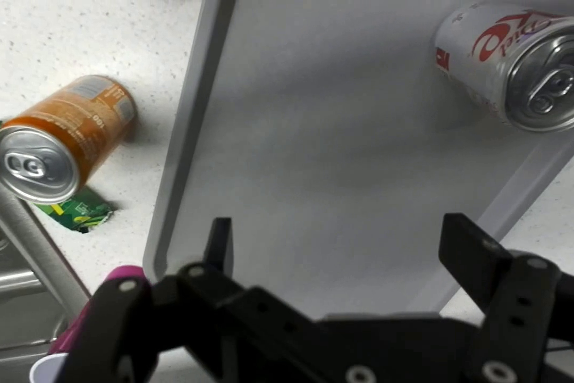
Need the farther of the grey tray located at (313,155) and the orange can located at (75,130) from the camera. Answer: grey tray
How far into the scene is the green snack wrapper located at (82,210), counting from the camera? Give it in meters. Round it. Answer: 0.34
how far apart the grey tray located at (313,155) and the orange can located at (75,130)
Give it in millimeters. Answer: 186
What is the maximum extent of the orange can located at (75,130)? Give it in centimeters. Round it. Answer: 11
